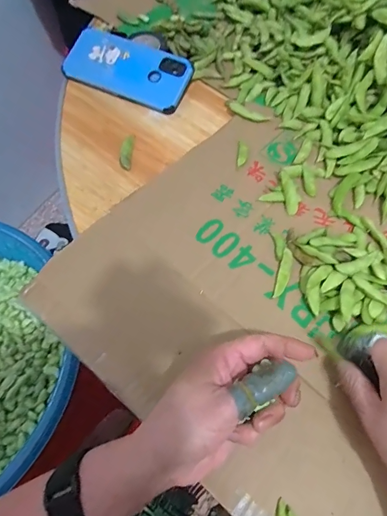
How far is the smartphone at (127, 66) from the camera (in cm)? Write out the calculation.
Edges: (72, 47), (185, 90)
Physical size across the line of sight ≈ 16.0 cm
Size in the image = √((185 - 72)² + (90 - 47)²) = 121 px
Focal length ≈ 360 px
Distance from the camera = focal length × physical size / size in the image = 360 × 16.0 / 121 = 47.6 cm
